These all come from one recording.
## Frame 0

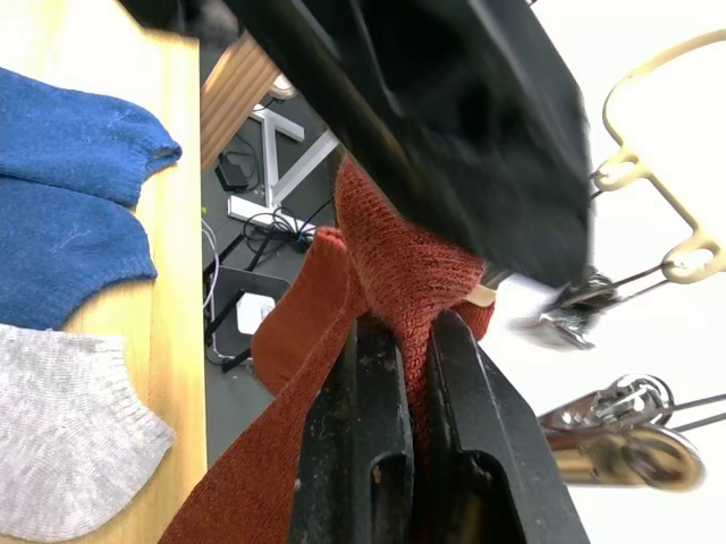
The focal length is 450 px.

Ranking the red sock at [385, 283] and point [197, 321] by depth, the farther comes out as point [197, 321].
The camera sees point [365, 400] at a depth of 6.4 cm.
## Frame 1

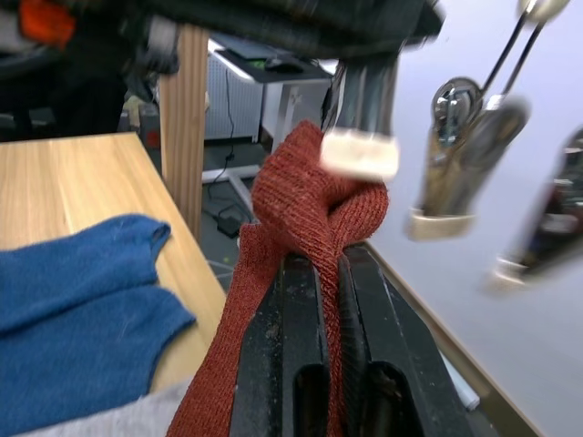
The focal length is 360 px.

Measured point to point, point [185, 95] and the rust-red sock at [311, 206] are 35.2 cm apart.
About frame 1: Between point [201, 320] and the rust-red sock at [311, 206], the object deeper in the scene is point [201, 320].
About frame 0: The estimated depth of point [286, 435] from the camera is 9.7 cm.
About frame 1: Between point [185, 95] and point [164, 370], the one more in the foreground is point [164, 370].
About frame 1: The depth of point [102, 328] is 26.4 cm.
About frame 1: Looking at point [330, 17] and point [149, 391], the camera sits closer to point [330, 17].
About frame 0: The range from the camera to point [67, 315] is 23.5 cm.
